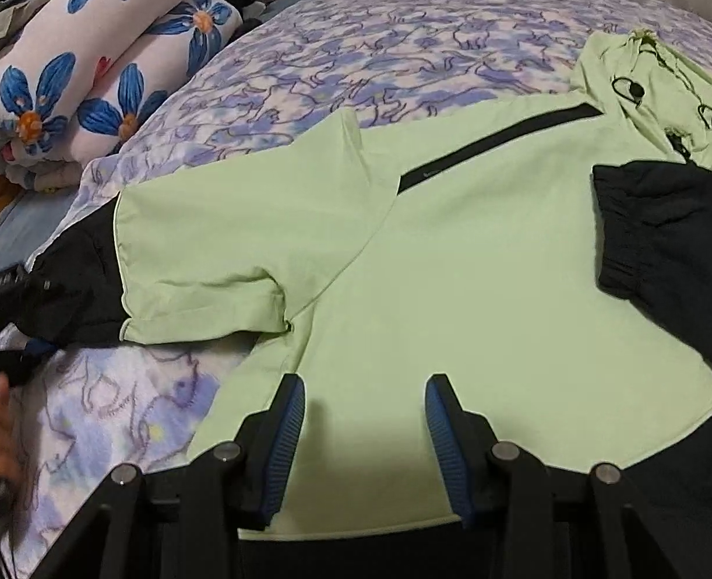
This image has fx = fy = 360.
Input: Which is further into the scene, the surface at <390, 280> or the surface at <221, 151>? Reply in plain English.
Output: That's the surface at <221, 151>.
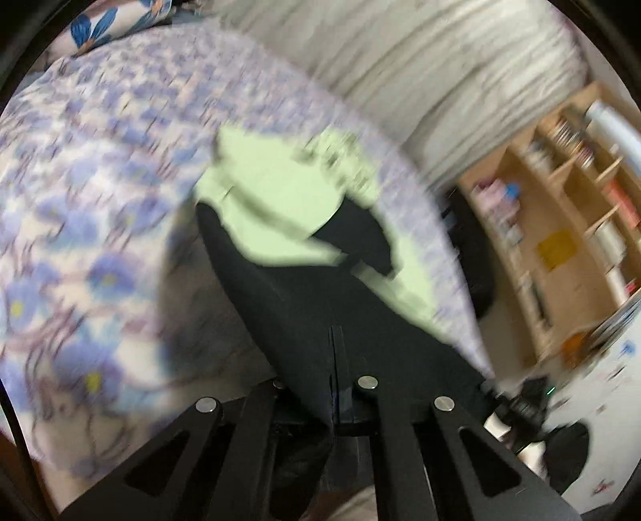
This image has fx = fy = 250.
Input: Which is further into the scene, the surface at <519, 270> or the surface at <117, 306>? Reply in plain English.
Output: That's the surface at <519, 270>.
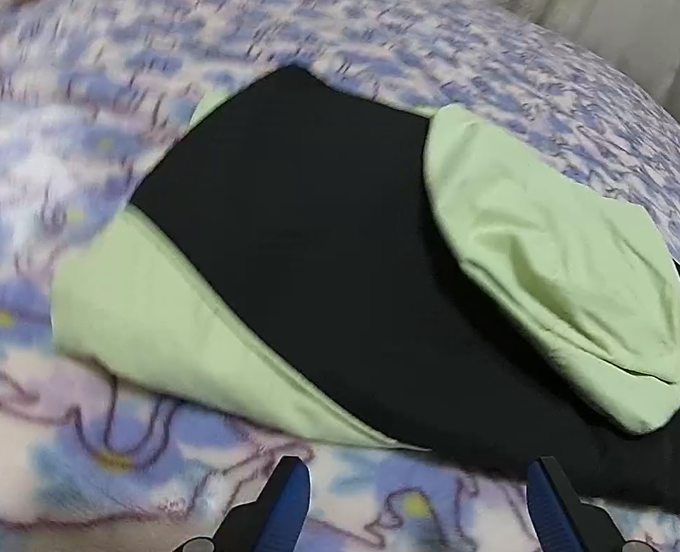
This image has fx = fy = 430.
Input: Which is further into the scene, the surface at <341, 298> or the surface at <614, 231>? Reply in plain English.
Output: That's the surface at <614, 231>.
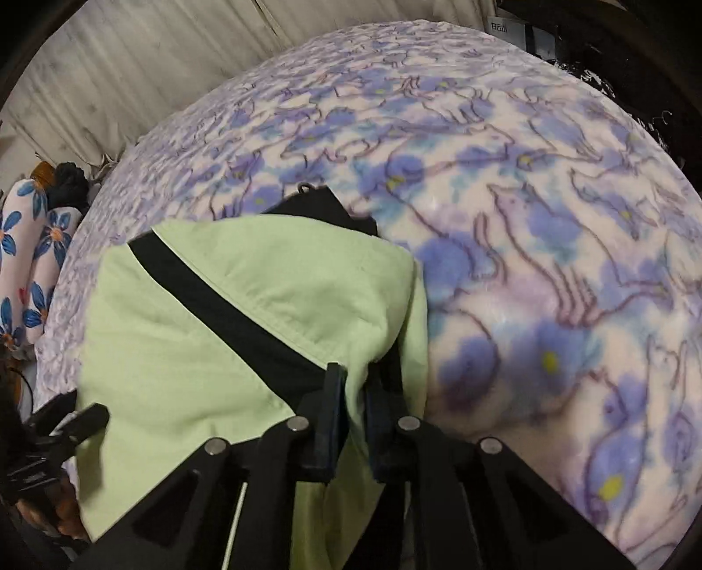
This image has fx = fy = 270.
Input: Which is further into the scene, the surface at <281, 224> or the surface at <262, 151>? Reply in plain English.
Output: That's the surface at <262, 151>.
